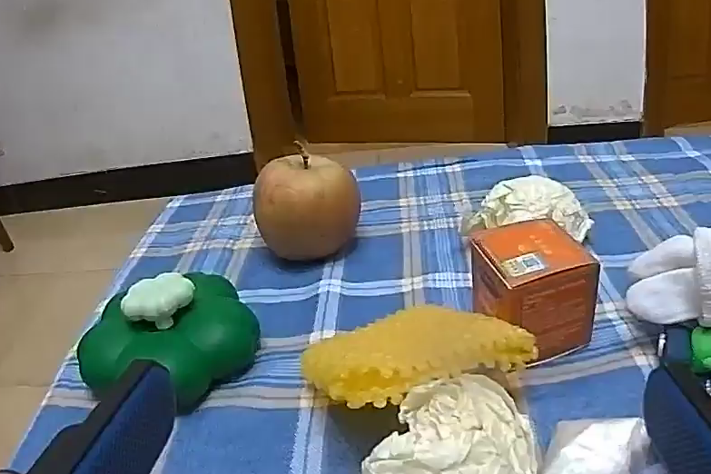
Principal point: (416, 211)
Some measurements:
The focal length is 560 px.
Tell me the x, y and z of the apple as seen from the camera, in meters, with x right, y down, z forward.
[-0.062, -0.002, 0.326]
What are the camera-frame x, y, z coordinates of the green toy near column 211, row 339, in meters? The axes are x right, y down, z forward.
[-0.094, 0.063, 0.243]
